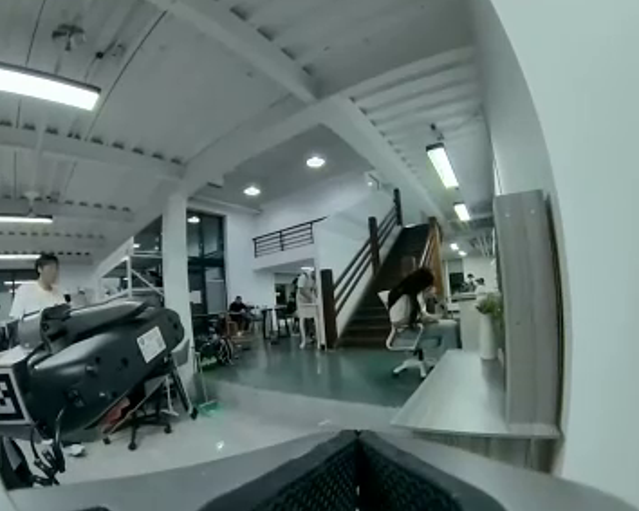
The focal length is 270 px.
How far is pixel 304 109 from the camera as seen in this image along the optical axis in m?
2.182

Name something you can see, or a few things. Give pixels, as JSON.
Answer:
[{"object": "telephone", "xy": [96, 354]}]

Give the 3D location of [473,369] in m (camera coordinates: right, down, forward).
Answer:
(0.681, 0.496, 1.017)

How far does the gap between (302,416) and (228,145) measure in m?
2.701

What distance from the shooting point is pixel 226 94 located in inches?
88.48

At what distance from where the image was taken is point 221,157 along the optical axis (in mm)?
2828

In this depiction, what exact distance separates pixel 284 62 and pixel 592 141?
6.556 ft

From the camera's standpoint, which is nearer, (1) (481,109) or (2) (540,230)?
(2) (540,230)

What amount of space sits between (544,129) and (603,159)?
0.497 feet

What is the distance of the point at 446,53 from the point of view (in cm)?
155.3

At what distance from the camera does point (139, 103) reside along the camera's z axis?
7.043 feet

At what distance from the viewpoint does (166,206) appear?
3471mm

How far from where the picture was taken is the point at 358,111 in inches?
98.74

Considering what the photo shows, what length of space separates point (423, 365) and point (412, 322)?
45.1 cm

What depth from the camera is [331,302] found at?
4274mm

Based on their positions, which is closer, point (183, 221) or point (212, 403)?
point (212, 403)

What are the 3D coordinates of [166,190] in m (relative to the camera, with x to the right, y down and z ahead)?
(-2.029, -0.896, 3.520)

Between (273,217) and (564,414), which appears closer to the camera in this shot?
(564,414)
